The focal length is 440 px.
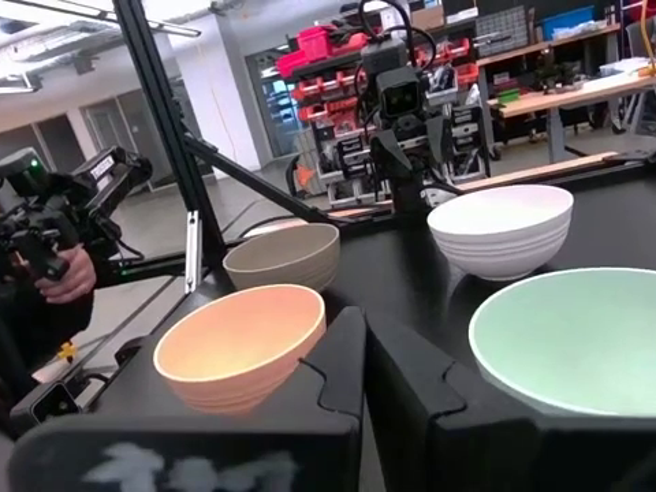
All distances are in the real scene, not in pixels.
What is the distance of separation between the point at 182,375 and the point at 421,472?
348 millimetres

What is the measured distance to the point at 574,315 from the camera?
32.2 cm

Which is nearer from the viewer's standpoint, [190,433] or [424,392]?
[190,433]

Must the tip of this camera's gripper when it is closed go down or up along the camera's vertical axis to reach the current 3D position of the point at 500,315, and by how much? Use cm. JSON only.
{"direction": "down", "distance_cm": 3.1}

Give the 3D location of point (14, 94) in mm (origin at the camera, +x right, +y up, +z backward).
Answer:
(-2733, 1314, -3697)

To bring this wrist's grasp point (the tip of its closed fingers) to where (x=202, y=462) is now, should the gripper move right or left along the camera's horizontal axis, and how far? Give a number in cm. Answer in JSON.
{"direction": "left", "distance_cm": 1.7}

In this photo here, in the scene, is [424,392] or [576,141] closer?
[424,392]

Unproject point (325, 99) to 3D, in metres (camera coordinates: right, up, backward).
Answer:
(-0.011, 0.647, -1.930)

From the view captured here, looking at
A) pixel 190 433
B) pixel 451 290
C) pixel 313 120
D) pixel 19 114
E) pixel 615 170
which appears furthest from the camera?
pixel 19 114

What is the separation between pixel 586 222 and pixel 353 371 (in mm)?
606

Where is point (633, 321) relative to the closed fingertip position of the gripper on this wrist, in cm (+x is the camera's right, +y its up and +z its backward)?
(20.1, -3.3, -19.2)

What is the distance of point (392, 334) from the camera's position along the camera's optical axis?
0.282 ft

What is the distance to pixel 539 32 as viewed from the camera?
8.539 feet

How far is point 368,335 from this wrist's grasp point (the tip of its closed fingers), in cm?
2.3

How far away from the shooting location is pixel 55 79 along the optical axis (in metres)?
3.741

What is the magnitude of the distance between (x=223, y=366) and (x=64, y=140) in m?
4.308

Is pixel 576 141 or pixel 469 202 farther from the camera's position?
pixel 576 141

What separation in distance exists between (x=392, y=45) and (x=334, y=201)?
4.699ft

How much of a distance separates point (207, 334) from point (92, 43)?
4188 mm

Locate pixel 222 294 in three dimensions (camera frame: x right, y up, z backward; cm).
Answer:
(-15.6, -7.1, -63.8)

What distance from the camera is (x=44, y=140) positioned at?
382.8 cm

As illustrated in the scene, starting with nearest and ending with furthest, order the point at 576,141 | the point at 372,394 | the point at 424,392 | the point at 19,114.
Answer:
the point at 424,392 < the point at 372,394 < the point at 576,141 < the point at 19,114

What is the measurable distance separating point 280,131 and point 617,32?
2.720 m

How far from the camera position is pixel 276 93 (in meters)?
4.087

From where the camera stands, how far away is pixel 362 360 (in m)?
0.075

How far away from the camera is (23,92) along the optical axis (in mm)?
3706

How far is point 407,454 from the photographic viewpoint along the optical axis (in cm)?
6.9
